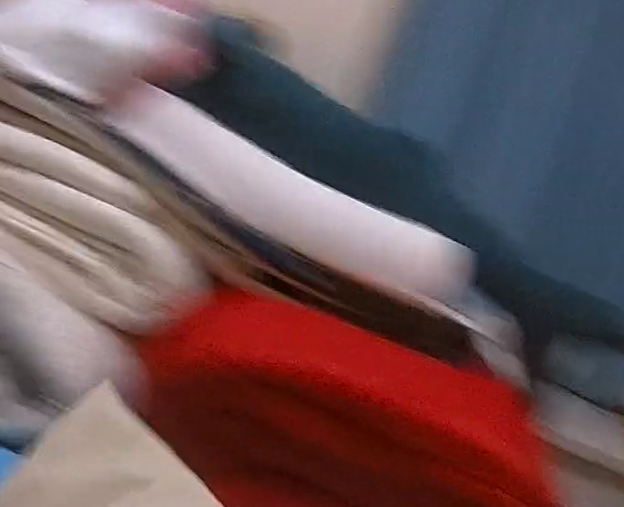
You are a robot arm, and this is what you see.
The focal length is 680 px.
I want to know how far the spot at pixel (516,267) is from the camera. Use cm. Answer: 94.0 cm.
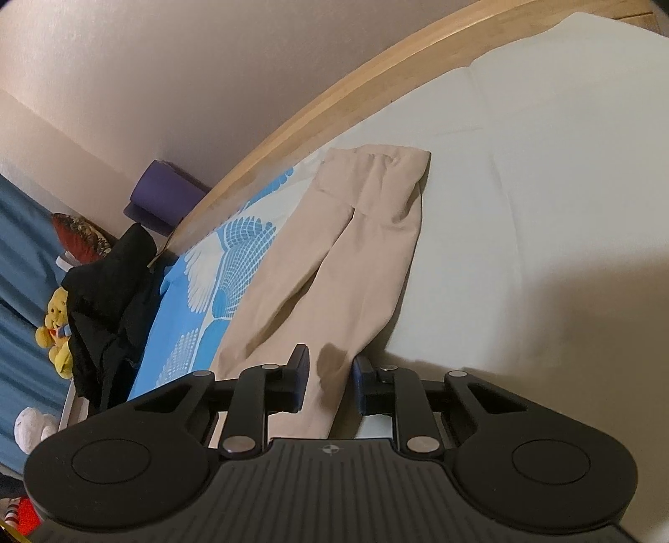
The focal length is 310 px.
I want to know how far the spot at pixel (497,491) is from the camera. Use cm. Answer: 4.0 cm.
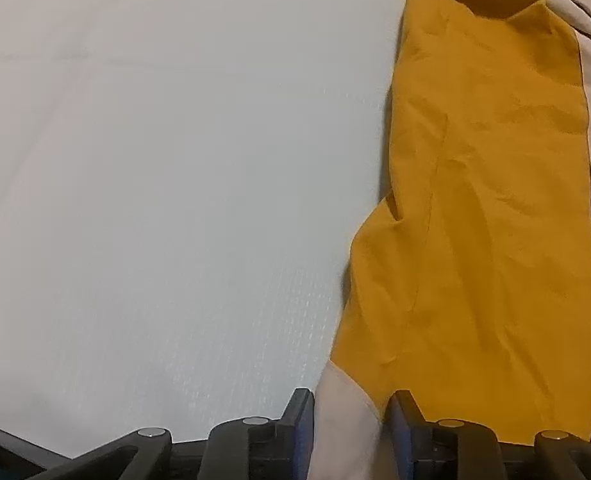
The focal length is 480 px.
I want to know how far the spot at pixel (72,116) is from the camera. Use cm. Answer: 20.5 cm.
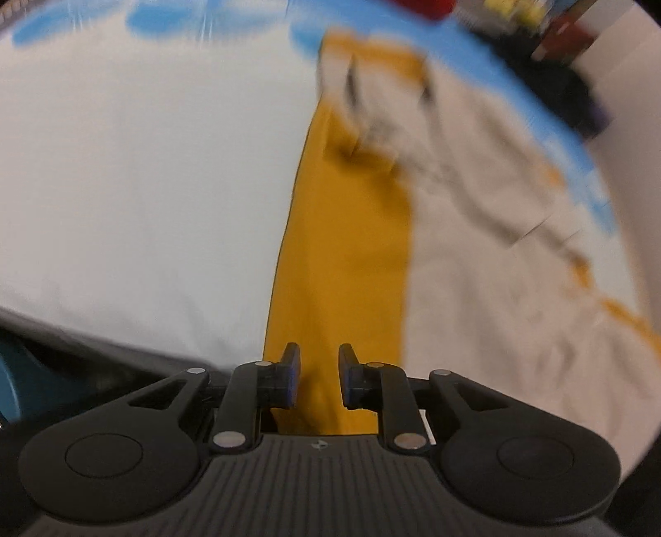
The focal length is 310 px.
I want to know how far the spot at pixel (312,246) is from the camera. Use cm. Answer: 22.6 cm.
